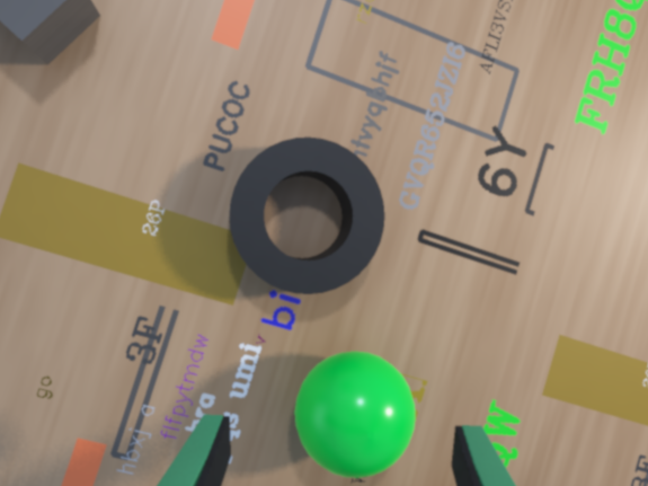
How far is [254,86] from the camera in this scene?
20.3cm

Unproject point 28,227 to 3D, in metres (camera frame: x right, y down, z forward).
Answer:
(-0.105, -0.006, 0.191)

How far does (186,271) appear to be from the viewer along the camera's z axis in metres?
0.201

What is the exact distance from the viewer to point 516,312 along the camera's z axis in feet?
0.739

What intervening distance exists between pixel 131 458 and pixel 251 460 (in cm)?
4.4

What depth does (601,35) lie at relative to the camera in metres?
0.229

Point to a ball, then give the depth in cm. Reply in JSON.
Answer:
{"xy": [355, 414], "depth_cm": 17.1}

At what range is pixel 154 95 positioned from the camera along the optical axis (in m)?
0.197

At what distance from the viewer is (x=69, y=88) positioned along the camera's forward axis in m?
0.192

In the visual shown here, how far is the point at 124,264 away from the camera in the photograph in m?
0.197

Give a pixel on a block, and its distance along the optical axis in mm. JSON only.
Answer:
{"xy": [30, 1], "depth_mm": 166}

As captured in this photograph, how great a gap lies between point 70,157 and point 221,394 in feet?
0.339

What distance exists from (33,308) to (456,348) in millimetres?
163

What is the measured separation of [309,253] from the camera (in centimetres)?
20.9

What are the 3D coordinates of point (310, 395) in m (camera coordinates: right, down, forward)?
(-0.004, 0.051, 0.180)
